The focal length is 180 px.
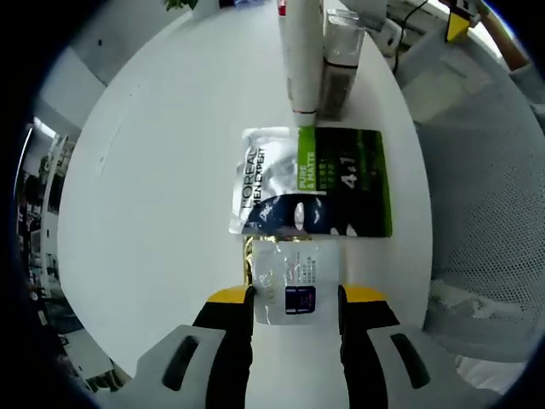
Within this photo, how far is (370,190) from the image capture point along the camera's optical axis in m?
0.17

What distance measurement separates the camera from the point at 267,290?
0.12m

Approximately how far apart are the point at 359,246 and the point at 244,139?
0.17 m

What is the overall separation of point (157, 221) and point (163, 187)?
0.143 ft

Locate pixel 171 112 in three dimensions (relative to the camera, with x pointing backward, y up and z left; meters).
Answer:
(-0.213, 0.156, 0.192)

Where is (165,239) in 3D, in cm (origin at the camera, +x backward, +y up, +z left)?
(-17.3, -3.5, 14.7)

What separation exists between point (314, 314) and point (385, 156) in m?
0.17

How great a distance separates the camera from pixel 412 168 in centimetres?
16.9

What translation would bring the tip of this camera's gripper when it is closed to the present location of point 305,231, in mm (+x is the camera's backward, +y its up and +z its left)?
(-39, 31, -16)

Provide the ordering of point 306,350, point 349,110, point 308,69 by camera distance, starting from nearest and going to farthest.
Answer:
point 308,69 → point 306,350 → point 349,110

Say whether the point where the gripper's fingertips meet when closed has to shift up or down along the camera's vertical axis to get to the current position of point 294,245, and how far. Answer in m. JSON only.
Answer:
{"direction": "up", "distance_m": 0.024}

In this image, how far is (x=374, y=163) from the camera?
171 millimetres

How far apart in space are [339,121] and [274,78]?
118mm

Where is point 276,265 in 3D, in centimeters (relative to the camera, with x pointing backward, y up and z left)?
(-12.7, -4.0, 1.0)

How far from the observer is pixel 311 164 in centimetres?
17.4

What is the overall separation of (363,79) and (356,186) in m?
0.18

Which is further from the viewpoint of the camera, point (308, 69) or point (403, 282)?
point (403, 282)

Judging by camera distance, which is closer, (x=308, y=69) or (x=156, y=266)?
(x=308, y=69)

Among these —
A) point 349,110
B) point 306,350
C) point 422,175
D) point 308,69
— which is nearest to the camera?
point 308,69

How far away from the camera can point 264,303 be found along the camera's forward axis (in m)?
0.12

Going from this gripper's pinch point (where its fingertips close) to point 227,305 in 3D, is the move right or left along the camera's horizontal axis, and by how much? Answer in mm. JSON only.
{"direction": "left", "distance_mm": 29}

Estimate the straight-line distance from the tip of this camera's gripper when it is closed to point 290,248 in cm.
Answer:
2.3

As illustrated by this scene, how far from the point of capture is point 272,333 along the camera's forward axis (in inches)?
5.82

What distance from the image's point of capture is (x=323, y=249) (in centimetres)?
13.0

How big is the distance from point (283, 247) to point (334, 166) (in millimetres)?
95

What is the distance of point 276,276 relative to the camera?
0.12 metres

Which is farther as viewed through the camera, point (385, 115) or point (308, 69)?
point (385, 115)
